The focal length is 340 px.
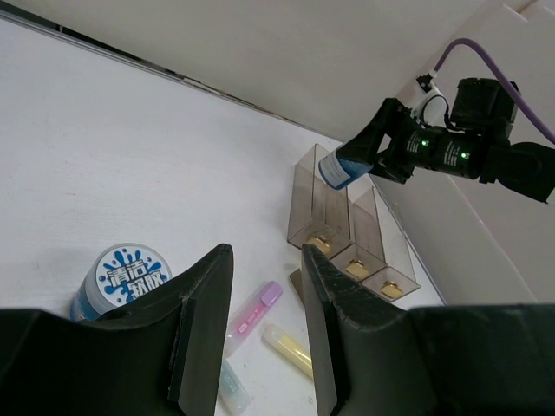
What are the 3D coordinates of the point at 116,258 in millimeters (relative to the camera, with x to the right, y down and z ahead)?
(-129, 36, 266)

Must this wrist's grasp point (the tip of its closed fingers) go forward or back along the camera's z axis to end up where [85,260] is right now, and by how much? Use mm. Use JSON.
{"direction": "forward", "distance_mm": 170}

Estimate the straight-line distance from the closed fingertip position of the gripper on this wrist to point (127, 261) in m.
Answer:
0.169

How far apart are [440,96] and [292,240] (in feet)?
0.992

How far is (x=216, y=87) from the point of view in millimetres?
689

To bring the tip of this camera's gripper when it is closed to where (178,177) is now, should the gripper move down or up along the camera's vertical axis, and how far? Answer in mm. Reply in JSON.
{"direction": "up", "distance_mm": 65}

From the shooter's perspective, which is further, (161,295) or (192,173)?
(192,173)

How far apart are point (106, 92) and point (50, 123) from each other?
113 millimetres

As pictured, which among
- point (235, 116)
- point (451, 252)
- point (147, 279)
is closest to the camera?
point (147, 279)

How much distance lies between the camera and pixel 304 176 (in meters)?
0.623

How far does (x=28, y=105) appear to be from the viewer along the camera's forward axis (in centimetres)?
38.2

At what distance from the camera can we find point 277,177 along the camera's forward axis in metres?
0.624

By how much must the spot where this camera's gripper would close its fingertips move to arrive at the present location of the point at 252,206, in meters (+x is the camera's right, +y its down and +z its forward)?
(-0.036, -0.026, 0.377)

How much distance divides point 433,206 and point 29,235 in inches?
32.11

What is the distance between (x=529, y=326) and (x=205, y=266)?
0.093 metres

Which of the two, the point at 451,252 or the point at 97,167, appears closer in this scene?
the point at 97,167

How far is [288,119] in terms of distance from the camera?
83.9cm

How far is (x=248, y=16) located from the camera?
23.48 inches

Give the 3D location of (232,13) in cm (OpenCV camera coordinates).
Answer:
(-8.1, -34.5, 58.1)

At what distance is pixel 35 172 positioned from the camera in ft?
1.115

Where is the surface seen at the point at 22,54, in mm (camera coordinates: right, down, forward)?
(-324, -200, 424)

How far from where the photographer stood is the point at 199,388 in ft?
0.287

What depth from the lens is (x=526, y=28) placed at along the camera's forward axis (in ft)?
2.337

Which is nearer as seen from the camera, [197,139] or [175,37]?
[197,139]

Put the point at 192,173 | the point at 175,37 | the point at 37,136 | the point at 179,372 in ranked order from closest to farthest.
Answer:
the point at 179,372
the point at 37,136
the point at 192,173
the point at 175,37

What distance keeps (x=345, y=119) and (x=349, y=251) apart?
0.500m

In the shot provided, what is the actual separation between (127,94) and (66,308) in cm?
33.9
